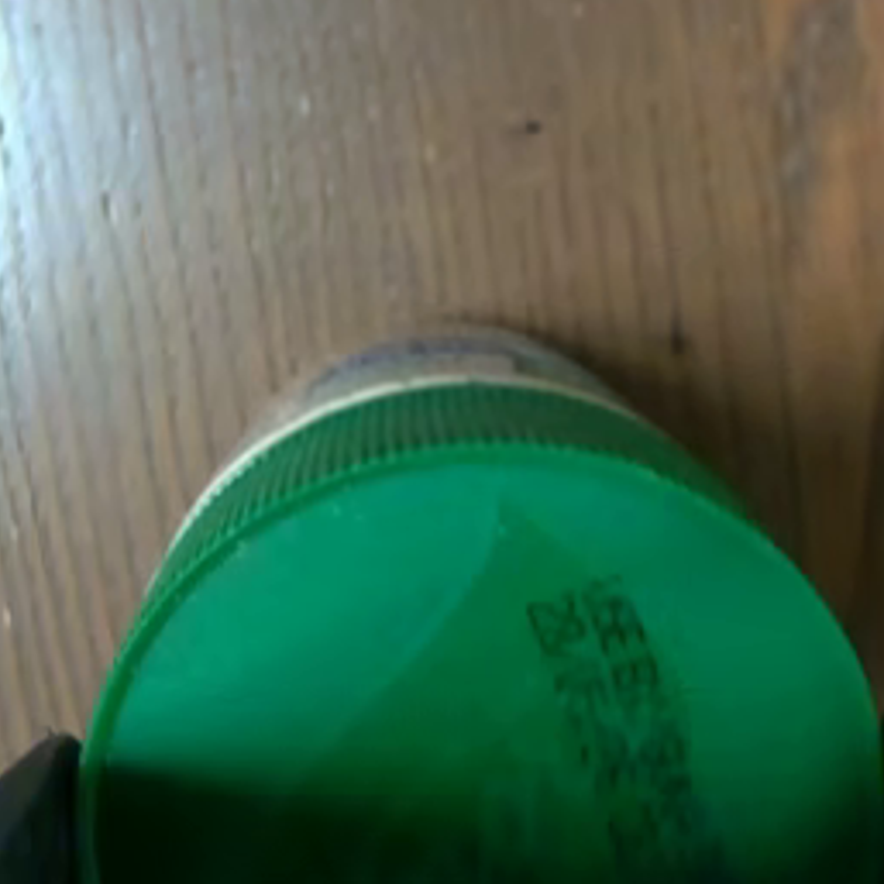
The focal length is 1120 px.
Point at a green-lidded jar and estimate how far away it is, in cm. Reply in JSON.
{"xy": [483, 768], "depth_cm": 8.2}
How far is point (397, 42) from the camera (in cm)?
15.8
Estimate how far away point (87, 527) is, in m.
0.168
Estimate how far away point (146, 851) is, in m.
0.082
